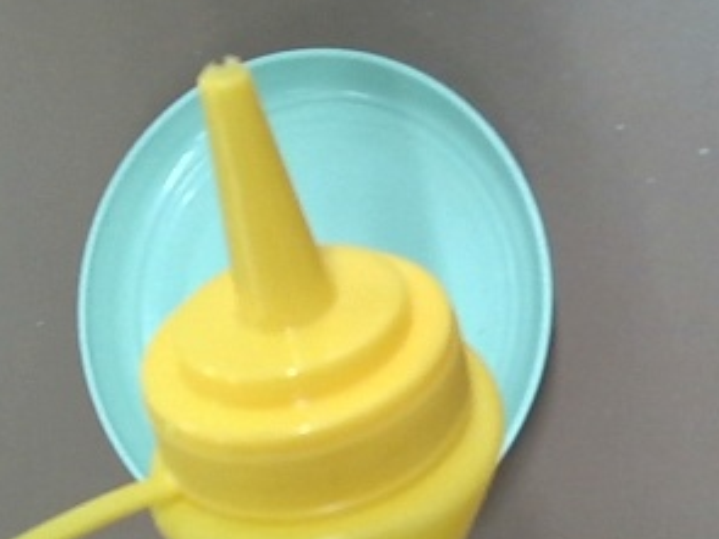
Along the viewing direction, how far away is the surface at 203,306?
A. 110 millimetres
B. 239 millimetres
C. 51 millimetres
A. 110 millimetres
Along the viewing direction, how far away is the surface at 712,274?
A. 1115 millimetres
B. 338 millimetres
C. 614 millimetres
B. 338 millimetres
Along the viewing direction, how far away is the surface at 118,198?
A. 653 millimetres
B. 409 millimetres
B. 409 millimetres
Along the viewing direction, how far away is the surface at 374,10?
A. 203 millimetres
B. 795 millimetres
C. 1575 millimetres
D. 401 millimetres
D. 401 millimetres
